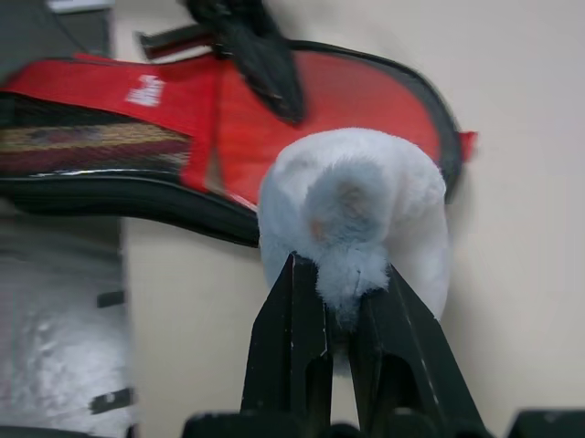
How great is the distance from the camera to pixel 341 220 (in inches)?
2.92

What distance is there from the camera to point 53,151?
185mm

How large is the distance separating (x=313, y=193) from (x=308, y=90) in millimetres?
156

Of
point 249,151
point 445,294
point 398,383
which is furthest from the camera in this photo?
point 249,151

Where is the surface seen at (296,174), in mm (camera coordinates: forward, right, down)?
(90, 2, -11)

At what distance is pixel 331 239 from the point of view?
76 millimetres

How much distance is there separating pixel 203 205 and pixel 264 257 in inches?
2.95

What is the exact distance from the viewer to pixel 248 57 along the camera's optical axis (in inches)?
8.15

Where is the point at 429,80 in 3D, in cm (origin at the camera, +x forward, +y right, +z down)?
(22.6, 9.0, -8.8)

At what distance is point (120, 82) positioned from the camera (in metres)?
0.210

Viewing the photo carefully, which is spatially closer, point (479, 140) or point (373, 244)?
point (373, 244)

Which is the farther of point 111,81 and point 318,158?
point 111,81

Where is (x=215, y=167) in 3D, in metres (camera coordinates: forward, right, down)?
(0.186, -0.037, -0.027)

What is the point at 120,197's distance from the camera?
0.177 metres

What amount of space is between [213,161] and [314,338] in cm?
14.1

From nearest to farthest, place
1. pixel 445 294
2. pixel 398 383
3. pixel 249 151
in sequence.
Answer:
1. pixel 398 383
2. pixel 445 294
3. pixel 249 151

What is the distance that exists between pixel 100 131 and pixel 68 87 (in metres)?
0.042

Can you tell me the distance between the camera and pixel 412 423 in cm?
5.4

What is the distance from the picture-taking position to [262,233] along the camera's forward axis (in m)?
0.112

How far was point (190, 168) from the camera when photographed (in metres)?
0.184

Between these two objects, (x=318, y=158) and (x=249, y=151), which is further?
(x=249, y=151)

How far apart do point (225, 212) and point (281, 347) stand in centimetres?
11.8
